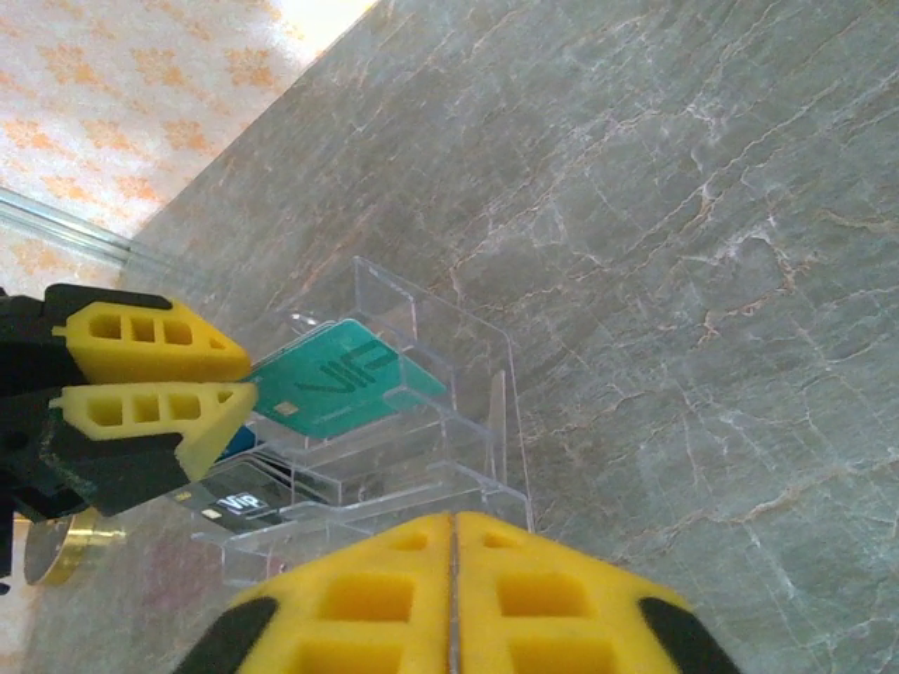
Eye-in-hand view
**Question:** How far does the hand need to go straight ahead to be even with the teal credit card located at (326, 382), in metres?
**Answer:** ~0.128 metres

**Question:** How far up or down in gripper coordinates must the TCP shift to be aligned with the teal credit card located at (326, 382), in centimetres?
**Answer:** down 4.7 centimetres

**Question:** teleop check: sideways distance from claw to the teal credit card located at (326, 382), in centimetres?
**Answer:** left 5.4 centimetres

